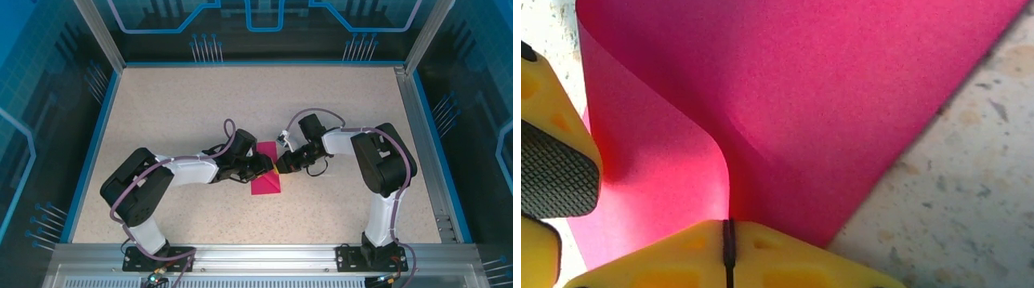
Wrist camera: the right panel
- In the end effector's frame, what is the left/right and up/down move toward the paper seen at [831, 5]? I need it in inches. Answer in JSON. Use signs: + is right and down.
- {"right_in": 0.7, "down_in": -2.0}
- How far past the fingertips, in the pointing direction, is the paper seen at [831, 5]? I need it in inches. Answer in JSON.
- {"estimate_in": 0.3}
